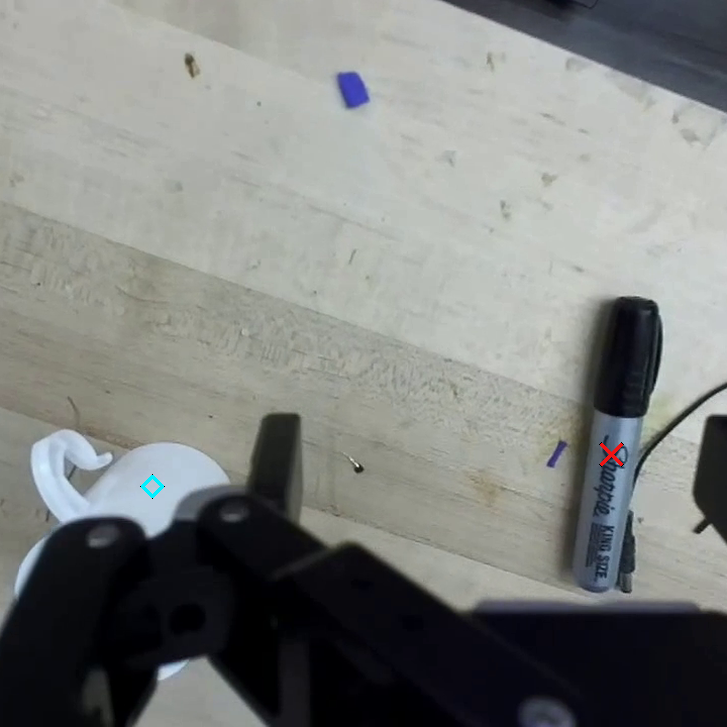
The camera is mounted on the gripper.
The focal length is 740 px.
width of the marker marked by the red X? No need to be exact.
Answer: 2 cm.
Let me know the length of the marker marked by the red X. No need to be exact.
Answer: 14 cm.
